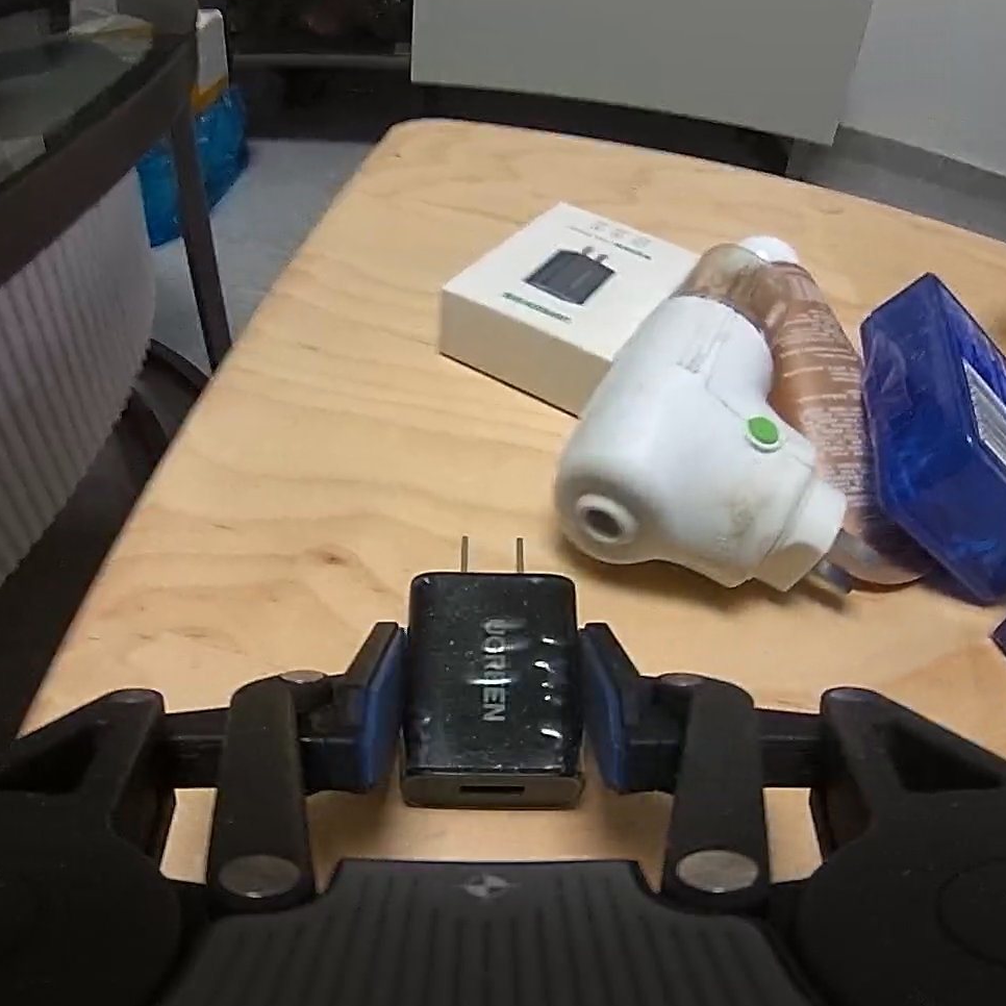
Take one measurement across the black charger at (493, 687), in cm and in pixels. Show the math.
True span ≈ 4.7 cm
Endpoints: (491, 807), (495, 572)
Span in the image = sqrt((495 - 491)^2 + (807 - 572)^2) = 235 px
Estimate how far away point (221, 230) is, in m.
1.024
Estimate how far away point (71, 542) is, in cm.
50.0
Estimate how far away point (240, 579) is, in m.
0.184
